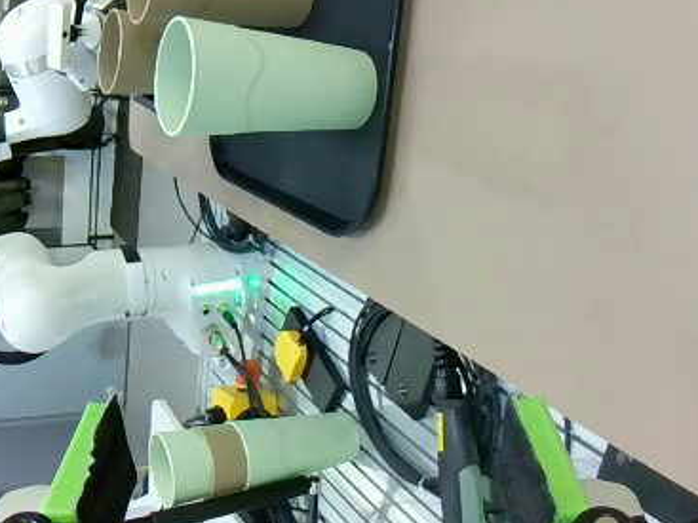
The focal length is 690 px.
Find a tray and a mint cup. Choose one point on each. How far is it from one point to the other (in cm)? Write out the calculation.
Tray: pixel (322, 177), depth ≈ 61.1 cm
Mint cup: pixel (229, 78), depth ≈ 46.0 cm
Difference in the image plane ≈ 8.9 cm
Depth difference = 61.1 - 46.0 = 15.1 cm
Straight-line distance = √(difference in the image plane² + depth difference²) = √(8.9² + 15.1²) = 17.5 cm
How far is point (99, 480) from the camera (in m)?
0.118
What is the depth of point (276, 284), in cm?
100.6
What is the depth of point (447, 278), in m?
0.471
